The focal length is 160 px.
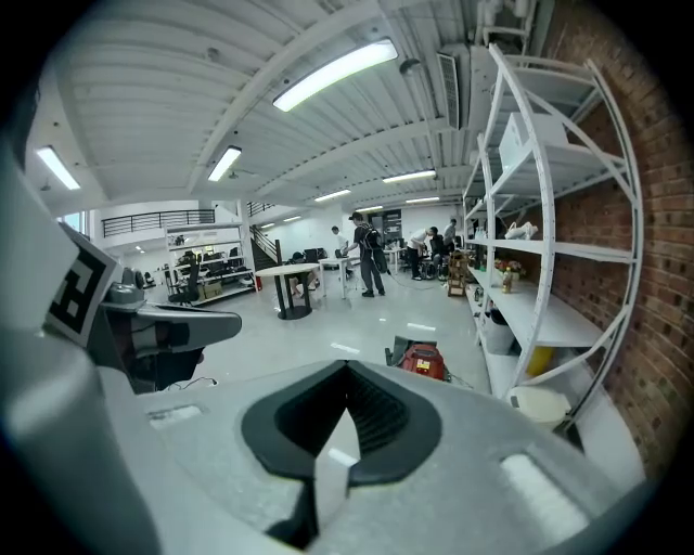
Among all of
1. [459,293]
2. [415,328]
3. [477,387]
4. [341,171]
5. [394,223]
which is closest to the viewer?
[477,387]

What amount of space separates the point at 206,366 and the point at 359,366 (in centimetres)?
197.6

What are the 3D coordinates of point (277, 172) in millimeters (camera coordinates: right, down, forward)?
(-1630, -2470, 3202)

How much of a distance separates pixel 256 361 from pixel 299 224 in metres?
4.821

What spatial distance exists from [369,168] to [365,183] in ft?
3.061

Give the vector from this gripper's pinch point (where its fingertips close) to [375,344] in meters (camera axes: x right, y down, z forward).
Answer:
(0.286, 0.595, 1.493)

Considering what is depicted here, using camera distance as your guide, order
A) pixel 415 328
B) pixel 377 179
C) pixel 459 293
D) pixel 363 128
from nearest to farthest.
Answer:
pixel 415 328 → pixel 363 128 → pixel 459 293 → pixel 377 179

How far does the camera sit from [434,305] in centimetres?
240.6

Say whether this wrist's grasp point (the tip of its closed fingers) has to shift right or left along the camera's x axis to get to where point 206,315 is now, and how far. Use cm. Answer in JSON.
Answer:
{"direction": "left", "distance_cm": 12.1}

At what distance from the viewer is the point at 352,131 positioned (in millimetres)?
2133

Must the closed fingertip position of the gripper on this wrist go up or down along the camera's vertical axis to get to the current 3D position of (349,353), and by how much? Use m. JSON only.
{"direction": "down", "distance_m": 0.642}

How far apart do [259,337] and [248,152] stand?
120.48 inches

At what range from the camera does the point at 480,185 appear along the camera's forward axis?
1.855 meters

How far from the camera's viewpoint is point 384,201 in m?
5.163

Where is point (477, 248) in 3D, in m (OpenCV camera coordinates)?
(2.832, -0.698, 3.029)

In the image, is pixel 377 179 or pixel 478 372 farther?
pixel 377 179

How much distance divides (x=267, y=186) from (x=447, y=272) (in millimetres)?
5088

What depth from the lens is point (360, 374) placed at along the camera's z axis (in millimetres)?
89

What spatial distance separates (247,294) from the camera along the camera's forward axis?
3811mm

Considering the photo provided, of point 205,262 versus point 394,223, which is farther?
point 394,223

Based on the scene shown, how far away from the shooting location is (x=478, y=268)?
1955 mm

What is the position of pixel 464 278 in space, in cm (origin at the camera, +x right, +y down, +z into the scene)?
(214.4, -4.7, 266.5)

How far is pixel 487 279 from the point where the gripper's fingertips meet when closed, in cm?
166.2

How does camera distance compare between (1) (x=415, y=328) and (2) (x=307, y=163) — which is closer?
(1) (x=415, y=328)

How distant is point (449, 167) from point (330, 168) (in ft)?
9.859

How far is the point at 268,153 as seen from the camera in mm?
2394

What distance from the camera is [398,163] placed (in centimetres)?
329.8
